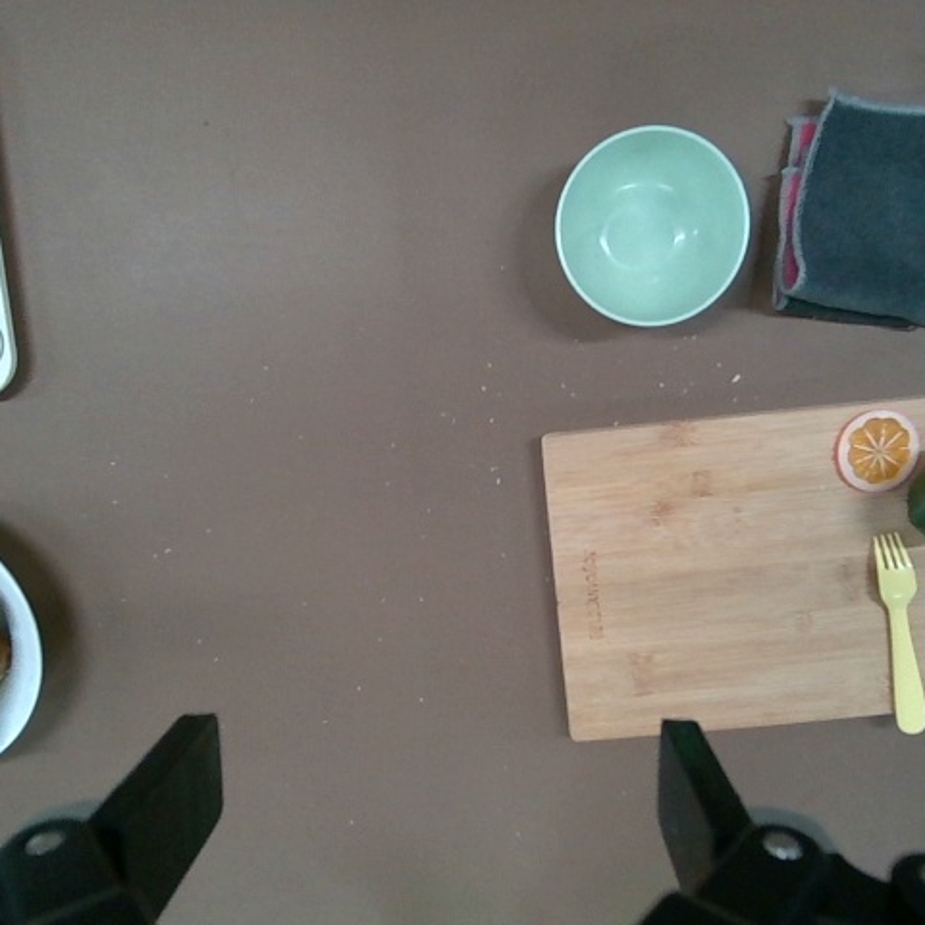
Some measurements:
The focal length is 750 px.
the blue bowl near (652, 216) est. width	11.9 cm.
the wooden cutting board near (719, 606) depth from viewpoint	54.7 cm.
